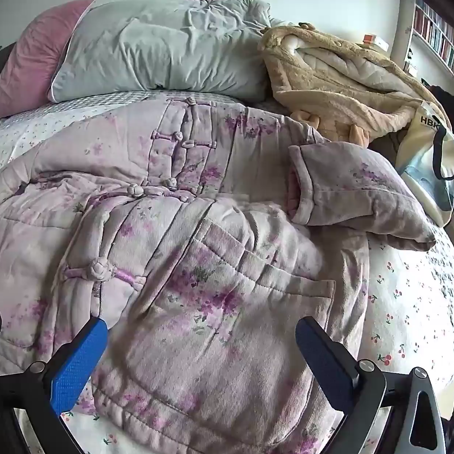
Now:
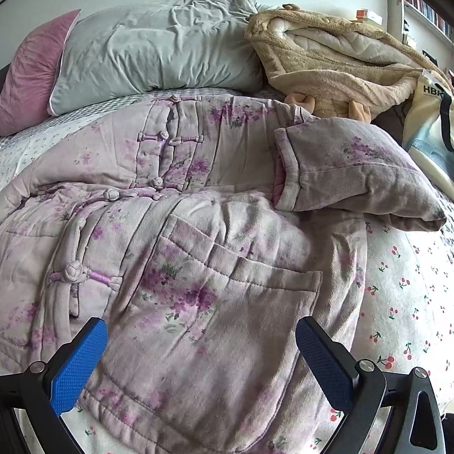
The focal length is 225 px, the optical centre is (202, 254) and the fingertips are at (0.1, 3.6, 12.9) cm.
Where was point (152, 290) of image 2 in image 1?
[179, 292]
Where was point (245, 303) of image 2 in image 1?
[267, 307]
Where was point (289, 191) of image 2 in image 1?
[304, 207]
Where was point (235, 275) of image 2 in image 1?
[261, 281]
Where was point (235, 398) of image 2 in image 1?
[270, 394]
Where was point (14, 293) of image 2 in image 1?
[14, 287]
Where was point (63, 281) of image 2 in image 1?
[84, 278]
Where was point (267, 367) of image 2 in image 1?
[294, 364]
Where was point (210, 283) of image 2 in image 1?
[239, 287]
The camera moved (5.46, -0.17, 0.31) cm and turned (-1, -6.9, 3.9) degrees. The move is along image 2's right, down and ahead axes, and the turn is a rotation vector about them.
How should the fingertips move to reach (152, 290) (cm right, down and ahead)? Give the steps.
Match in image 1: (179, 292)
Lens distortion: small
Without the rotation = (179, 292) rotated by (1, 6.9, -3.9) degrees = (209, 288)
Parallax in x = 209 − 152 = 57 px
Pixels from centre = 209 − 202 = 7 px
Depth = (focal length × move right − pixels from centre × move ahead) ÷ parallax = (225 × 5.46 − 7 × 0.31) ÷ 57 = (1228.5 − 2.17) ÷ 57 = 1226.33 ÷ 57 = 21.5 cm
Right of the camera ≈ -4.9 cm
Down from the camera ≈ 3.6 cm
Offset = (right, down, depth) − fingertips = (-4.9, 3.6, 21.5) − (0.1, 3.6, 12.9) = (-5.0, 0.0, 8.6) cm
If I closed now, would that point be between the fingertips? no
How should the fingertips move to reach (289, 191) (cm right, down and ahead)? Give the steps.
Match in image 1: (304, 207)
Lens distortion: too large to triangulate
Depth ≈ 23.4 cm
Right of the camera ≈ 9.7 cm
Down from the camera ≈ -7.0 cm
Offset = (right, down, depth) − fingertips = (9.7, -7.0, 23.4) − (0.1, 3.6, 12.9) = (9.6, -10.6, 10.5) cm
If I closed now, would that point be between the fingertips? no
